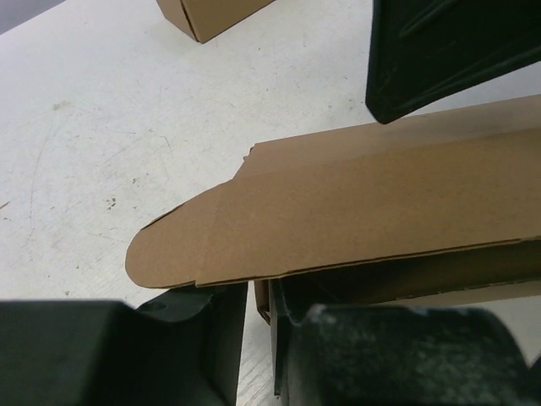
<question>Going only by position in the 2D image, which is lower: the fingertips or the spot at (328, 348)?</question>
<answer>the spot at (328, 348)</answer>
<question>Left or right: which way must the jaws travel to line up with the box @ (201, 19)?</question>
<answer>left</answer>
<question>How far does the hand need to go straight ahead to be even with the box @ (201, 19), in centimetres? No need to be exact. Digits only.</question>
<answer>30</answer>
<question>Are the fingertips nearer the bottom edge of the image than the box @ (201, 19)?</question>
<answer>yes</answer>
